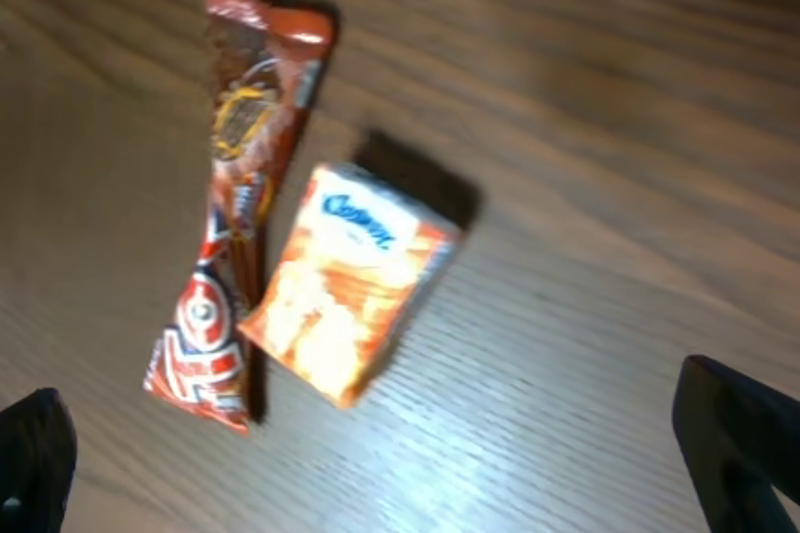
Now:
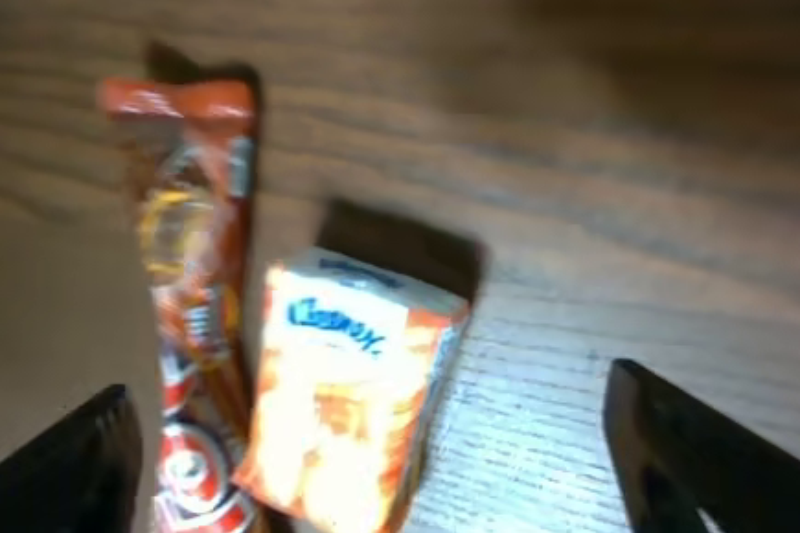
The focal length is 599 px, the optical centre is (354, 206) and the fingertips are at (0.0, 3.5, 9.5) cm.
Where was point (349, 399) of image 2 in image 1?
[354, 277]
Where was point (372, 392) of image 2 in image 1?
[373, 276]
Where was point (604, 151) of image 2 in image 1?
[597, 142]
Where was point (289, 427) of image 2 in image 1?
[300, 291]
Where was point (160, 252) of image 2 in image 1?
[228, 134]
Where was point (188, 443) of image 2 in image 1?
[208, 292]
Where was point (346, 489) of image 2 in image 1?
[332, 347]
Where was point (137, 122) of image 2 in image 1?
[231, 26]
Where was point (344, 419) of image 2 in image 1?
[346, 293]
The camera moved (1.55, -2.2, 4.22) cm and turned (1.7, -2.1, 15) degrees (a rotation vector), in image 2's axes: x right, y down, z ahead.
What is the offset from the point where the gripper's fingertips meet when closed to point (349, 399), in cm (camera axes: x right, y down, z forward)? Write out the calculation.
Match in image 1: (354, 277)
Lens distortion: small
Corrected for the turn = (354, 277) rotated by (-1.7, 2.1, -15) degrees = (397, 290)
Parallax in y = 290 − 399 = -109 px
Pixels from centre = 290 − 206 = 84 px
Depth = (focal length × move down − pixels from centre × move ahead) ÷ parallax = (599 × (-2.2) − 84 × 4.22) ÷ (-109) = (-1317.8 − 354.48) ÷ (-109) = -1672.28 ÷ (-109) = 15.3 cm
Right of the camera = (x − centre x) × depth ÷ focal length = (349 − 354) × 15.3 ÷ 599 = -0.1 cm
Down from the camera = (y − centre y) × depth ÷ focal length = (399 − 206) × 15.3 ÷ 599 = 4.9 cm
From the fingertips = (right, down, depth) − fingertips = (-0.1, 4.9, 15.3) − (0.0, 3.5, 9.5) = (-0.1, 1.4, 5.8) cm
Is that point where the fingertips would close? no
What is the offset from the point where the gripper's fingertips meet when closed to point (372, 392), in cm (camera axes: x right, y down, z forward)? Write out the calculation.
Match in image 1: (373, 276)
Lens distortion: small
Corrected for the turn = (373, 276) rotated by (-1.7, 2.1, -15) degrees = (415, 284)
Parallax in y = 284 − 392 = -108 px
Pixels from centre = 284 − 206 = 78 px
Depth = (focal length × move down − pixels from centre × move ahead) ÷ parallax = (599 × (-2.2) − 78 × 4.22) ÷ (-108) = (-1317.8 − 329.16) ÷ (-108) = -1646.96 ÷ (-108) = 15.2 cm
Right of the camera = (x − centre x) × depth ÷ focal length = (372 − 354) × 15.2 ÷ 599 = 0.5 cm
Down from the camera = (y − centre y) × depth ÷ focal length = (392 − 206) × 15.2 ÷ 599 = 4.7 cm
From the fingertips = (right, down, depth) − fingertips = (0.5, 4.7, 15.2) − (0.0, 3.5, 9.5) = (0.5, 1.2, 5.7) cm
Is that point where the fingertips would close? no
